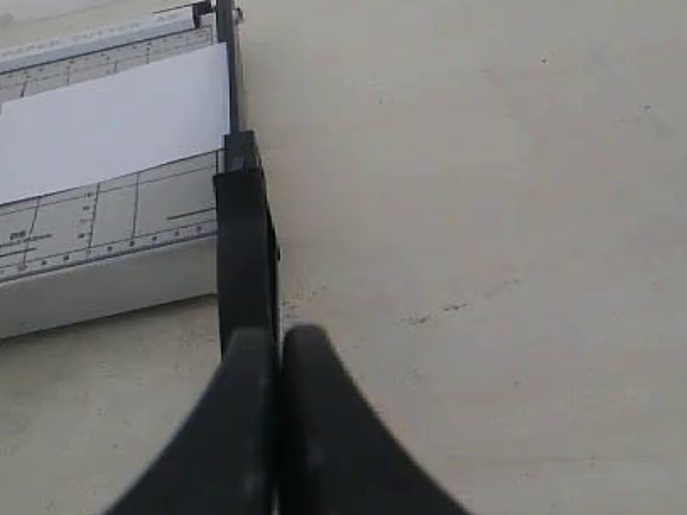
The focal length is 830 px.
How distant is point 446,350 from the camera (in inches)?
13.30

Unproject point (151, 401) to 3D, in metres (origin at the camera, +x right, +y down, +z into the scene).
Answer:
(-0.079, 0.058, 0.344)

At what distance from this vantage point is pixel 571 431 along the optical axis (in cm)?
30.5

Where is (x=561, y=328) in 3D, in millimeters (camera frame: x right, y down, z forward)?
(84, 27, 337)

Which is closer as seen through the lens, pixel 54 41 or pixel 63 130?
pixel 63 130

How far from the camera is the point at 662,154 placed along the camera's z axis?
0.398 metres

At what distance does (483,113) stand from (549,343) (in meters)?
0.158

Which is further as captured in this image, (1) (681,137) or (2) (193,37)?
(2) (193,37)

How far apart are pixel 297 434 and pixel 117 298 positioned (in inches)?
11.42

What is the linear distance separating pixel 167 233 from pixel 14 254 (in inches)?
2.85

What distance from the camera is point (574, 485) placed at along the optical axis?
29.1 centimetres

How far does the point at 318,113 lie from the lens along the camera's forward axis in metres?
0.474

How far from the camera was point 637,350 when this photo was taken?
324 mm

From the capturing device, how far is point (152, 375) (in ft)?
1.159

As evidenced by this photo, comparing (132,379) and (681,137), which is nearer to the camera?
(132,379)

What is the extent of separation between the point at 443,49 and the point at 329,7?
0.108 metres

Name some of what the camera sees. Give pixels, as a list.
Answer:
- blade handle (243, 237)

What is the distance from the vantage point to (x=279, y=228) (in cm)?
40.7
